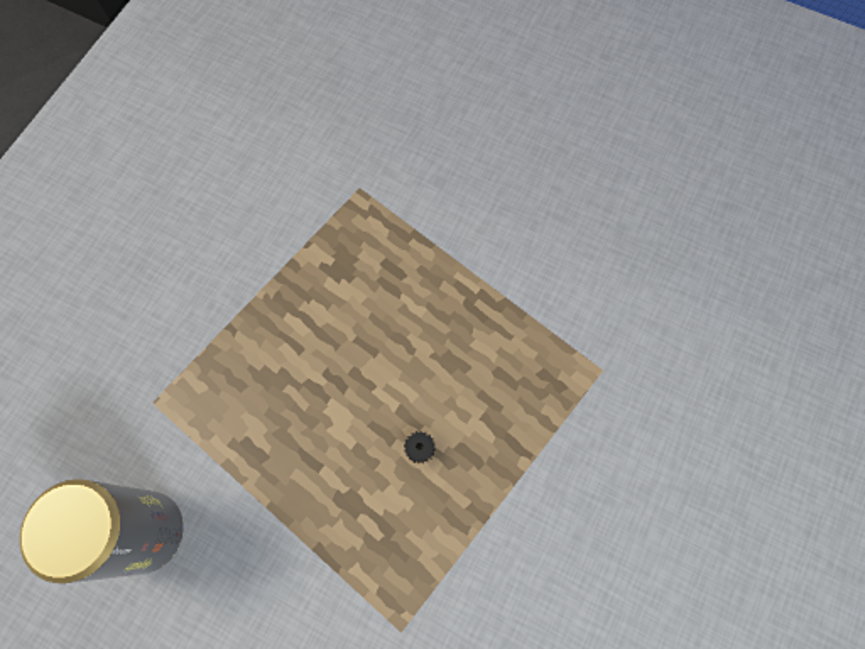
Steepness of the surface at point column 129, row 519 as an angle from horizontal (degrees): 90
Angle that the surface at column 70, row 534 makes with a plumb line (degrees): 90
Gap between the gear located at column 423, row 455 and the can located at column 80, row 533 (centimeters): 19
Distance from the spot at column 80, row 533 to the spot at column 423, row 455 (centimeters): 25
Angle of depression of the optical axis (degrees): 72
